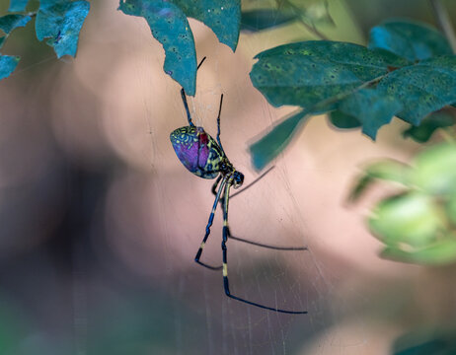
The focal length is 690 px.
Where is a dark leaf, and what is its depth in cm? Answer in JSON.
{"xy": [409, 39], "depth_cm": 20.1}
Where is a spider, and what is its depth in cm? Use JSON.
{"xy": [213, 168], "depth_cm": 22.0}
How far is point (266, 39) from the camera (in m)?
0.248
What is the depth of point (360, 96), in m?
0.146
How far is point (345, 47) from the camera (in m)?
0.160
